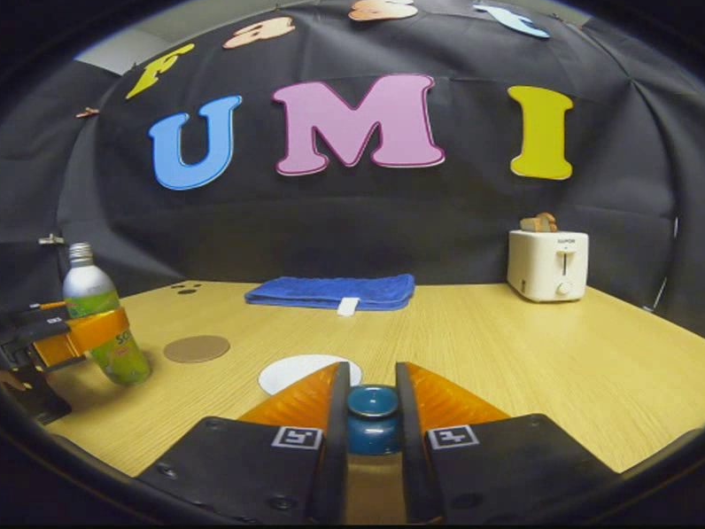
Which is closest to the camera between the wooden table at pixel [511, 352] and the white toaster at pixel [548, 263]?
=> the wooden table
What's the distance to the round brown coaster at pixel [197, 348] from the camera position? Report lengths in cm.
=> 29.3 cm
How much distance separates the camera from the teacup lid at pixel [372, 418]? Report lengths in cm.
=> 9.3 cm
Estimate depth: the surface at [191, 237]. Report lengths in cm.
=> 66.1 cm
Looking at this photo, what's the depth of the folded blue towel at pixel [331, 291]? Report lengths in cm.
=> 54.5 cm
